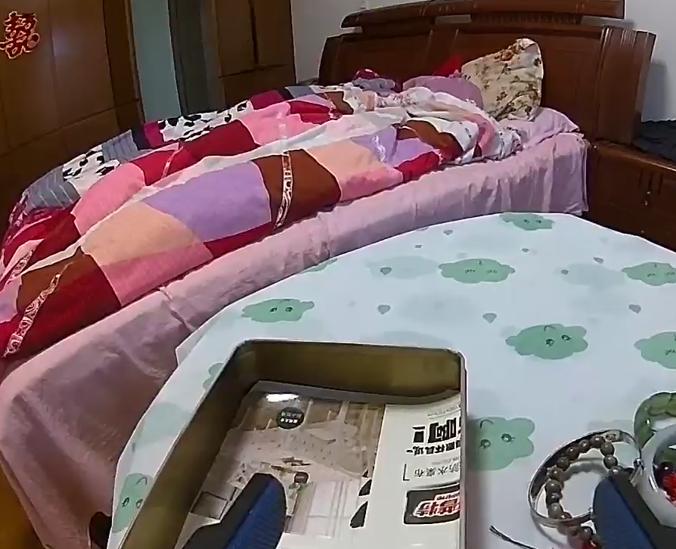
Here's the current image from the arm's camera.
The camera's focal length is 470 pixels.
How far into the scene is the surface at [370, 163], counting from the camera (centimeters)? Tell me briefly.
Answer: Seen from the camera, the surface at [370, 163] lies at a depth of 117 centimeters.
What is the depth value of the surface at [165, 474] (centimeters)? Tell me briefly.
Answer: From the viewpoint of this photo, the surface at [165, 474] is 21 centimeters away.
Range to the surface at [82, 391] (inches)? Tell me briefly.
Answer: The distance between the lens and the surface at [82, 391] is 29 inches.
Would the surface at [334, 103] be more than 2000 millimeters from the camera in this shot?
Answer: nope
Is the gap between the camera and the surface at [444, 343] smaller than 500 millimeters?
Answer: yep
